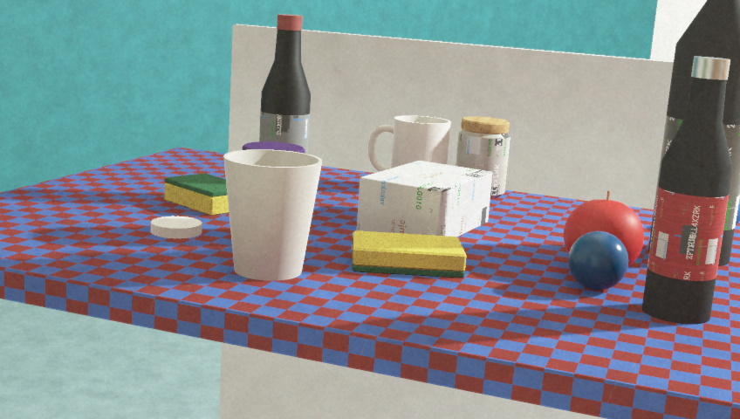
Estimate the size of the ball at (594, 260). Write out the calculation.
Real size ~ 5.5 cm
Opposite edges: (568, 260), (627, 260)
Size in the image = 627 - 568 = 59 px
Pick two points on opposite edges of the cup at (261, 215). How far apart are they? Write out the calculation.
Real size ~ 7.5 cm
Opposite edges: (229, 215), (311, 215)
Size in the image = 311 - 229 = 82 px
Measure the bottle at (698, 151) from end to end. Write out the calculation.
Real size ~ 23.2 cm
Opposite edges: (674, 322), (712, 58)
Size in the image = sqrt((712 - 674)**2 + (322 - 58)**2) = 267 px
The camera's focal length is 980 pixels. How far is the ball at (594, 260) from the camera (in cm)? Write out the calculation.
Distance = focal length * real size / size in the image = 980 * 5.5 / 59 = 91.4 cm
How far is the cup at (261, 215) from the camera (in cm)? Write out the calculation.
Distance = focal length * real size / size in the image = 980 * 7.5 / 82 = 89.6 cm
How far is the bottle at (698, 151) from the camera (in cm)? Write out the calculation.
Distance = focal length * real size / size in the image = 980 * 23.2 / 267 = 85.2 cm
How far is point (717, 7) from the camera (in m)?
1.030
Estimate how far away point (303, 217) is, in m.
0.907
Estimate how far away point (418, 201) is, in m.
1.069
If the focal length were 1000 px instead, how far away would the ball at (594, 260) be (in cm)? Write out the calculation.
Distance = focal length * real size / size in the image = 1000 * 5.5 / 59 = 93.2 cm
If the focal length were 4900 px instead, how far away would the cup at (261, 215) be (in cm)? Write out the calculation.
Distance = focal length * real size / size in the image = 4900 * 7.5 / 82 = 448.2 cm
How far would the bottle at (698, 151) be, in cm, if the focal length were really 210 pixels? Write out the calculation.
Distance = focal length * real size / size in the image = 210 * 23.2 / 267 = 18.2 cm
